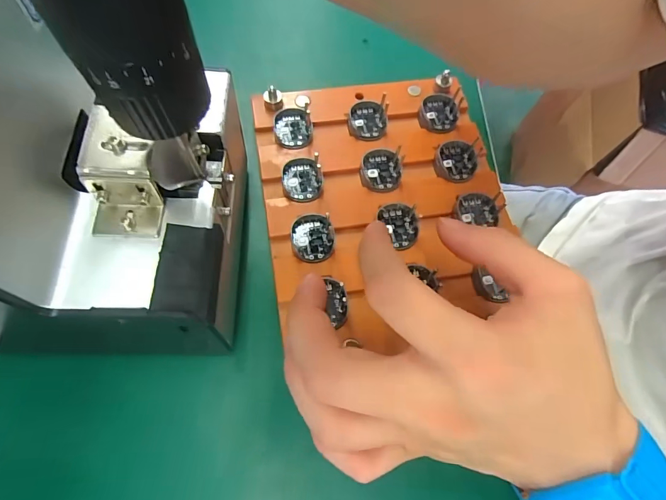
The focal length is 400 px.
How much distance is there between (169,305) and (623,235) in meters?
0.385

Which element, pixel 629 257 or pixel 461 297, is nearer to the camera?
pixel 461 297

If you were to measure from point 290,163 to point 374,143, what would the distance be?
58mm

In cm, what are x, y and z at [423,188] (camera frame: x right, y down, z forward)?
(5.8, -3.9, 25.5)

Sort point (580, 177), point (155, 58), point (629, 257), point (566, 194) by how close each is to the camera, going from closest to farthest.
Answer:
1. point (155, 58)
2. point (629, 257)
3. point (566, 194)
4. point (580, 177)

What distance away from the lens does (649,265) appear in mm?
320

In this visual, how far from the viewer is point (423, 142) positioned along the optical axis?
0.878 feet

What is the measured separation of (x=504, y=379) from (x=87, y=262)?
160 mm

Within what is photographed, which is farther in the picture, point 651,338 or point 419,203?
point 651,338

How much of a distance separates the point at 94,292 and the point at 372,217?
152 mm

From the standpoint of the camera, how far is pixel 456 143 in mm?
263

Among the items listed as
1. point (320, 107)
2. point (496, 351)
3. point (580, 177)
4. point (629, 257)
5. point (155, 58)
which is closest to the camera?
point (155, 58)

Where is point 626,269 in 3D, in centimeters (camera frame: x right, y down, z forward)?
(23.9, 1.6, 32.6)

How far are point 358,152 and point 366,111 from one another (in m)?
0.033

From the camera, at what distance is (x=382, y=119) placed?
269 millimetres

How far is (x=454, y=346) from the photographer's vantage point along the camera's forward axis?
14.5 cm

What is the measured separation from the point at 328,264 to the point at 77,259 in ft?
0.401

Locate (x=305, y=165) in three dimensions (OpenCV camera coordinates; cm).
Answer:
(-1.7, -5.3, 25.2)

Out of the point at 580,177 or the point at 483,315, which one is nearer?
the point at 483,315

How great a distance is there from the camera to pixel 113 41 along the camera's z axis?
0.100 m

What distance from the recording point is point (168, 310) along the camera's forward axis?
147 mm

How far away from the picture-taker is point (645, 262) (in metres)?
0.322

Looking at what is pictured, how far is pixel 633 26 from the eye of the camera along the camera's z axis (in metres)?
0.206
